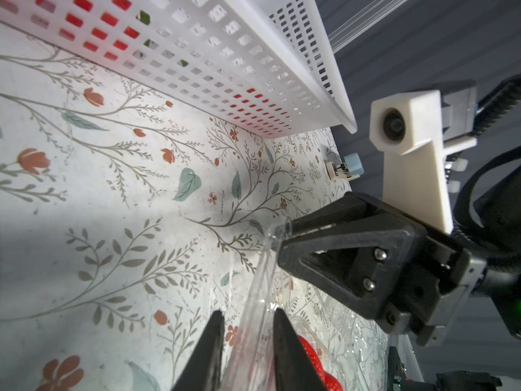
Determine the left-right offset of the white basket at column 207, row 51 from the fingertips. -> Left 23 mm
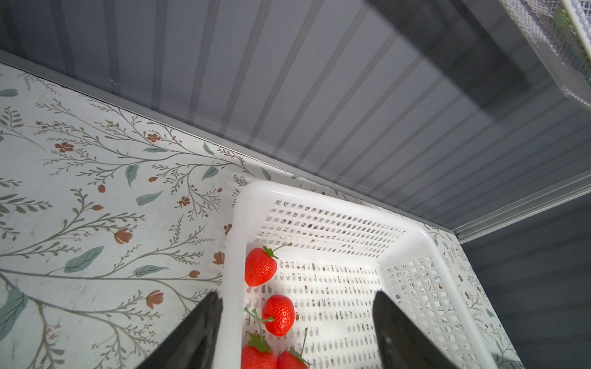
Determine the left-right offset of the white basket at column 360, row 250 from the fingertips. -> Right 111 mm
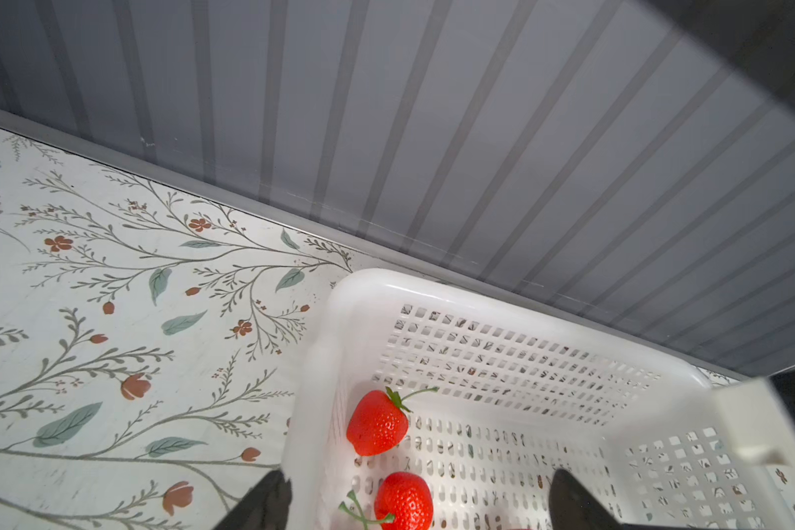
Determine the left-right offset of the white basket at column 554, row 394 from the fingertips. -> Right 122 mm
